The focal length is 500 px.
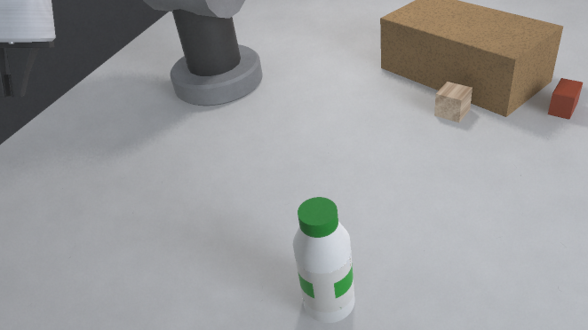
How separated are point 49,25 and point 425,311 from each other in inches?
16.96

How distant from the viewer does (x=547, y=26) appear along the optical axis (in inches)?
24.35

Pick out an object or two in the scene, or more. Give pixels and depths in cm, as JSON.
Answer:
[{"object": "block", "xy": [565, 98], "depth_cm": 58.5}, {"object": "bottle", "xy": [323, 262], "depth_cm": 37.9}, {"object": "box", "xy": [471, 50], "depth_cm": 60.6}]

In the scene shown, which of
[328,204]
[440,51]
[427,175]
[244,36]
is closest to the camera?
[328,204]

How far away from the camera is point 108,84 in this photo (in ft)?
2.671

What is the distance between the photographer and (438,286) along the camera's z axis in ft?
1.448

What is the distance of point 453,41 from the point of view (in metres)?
0.620

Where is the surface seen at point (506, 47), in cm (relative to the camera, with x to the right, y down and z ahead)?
(25.5, -14.1, 58.9)

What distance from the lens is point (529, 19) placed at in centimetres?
63.9

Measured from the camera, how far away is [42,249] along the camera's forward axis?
0.538m

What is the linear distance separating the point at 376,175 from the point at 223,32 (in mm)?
303

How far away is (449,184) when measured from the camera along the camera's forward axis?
53.9 centimetres

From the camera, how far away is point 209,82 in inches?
27.87

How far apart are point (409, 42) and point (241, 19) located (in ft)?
1.327

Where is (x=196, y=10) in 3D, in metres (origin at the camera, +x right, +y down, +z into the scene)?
(-0.127, -0.203, 0.646)

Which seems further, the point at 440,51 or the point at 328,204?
the point at 440,51

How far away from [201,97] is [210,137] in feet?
0.273

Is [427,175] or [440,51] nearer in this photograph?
[427,175]
